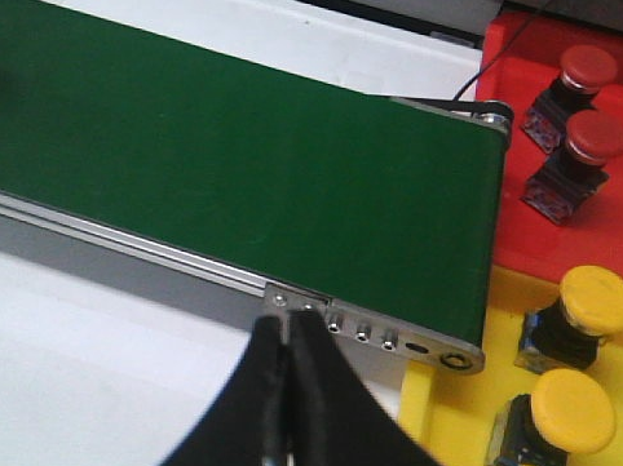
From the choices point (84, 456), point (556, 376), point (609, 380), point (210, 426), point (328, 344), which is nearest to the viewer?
point (210, 426)

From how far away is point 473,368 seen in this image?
327 mm

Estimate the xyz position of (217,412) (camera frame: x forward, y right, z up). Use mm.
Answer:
(82, -12, -23)

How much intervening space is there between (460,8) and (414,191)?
240 mm

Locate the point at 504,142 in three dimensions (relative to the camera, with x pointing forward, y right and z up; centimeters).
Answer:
(39.6, 11.9, 5.6)

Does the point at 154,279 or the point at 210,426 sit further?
the point at 154,279

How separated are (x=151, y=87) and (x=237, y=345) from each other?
165 mm

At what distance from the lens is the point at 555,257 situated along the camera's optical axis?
0.434 m

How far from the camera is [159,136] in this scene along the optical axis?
14.30 inches

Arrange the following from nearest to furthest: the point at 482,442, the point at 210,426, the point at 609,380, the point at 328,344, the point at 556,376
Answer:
1. the point at 210,426
2. the point at 328,344
3. the point at 556,376
4. the point at 482,442
5. the point at 609,380

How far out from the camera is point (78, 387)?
352 mm

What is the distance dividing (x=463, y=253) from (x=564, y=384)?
8.0 centimetres

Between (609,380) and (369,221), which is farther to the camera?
(609,380)

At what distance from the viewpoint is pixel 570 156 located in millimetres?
407

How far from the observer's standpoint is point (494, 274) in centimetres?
39.4

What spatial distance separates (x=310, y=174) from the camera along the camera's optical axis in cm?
36.3

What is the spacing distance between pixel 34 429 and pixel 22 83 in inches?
7.78

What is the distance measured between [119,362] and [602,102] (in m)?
0.421

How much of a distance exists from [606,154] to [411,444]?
0.363m

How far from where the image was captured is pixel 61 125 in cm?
35.8

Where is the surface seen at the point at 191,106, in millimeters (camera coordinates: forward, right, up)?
(379, -72, 77)

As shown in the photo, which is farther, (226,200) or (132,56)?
(132,56)

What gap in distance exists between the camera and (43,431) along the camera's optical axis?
13.29 inches
